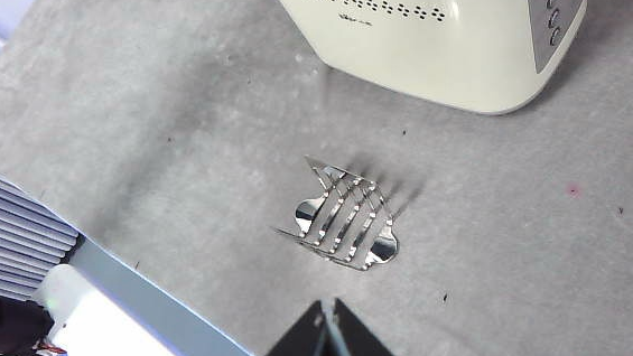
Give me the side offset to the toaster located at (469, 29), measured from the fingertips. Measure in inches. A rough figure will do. right by 4
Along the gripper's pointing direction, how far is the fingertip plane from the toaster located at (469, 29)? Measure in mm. 258
